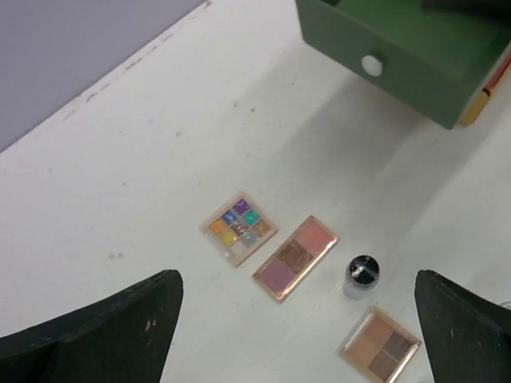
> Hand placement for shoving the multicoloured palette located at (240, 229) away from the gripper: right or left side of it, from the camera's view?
right
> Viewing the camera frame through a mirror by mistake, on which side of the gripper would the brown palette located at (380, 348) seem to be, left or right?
left
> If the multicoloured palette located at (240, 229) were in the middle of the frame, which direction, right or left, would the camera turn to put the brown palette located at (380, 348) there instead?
right
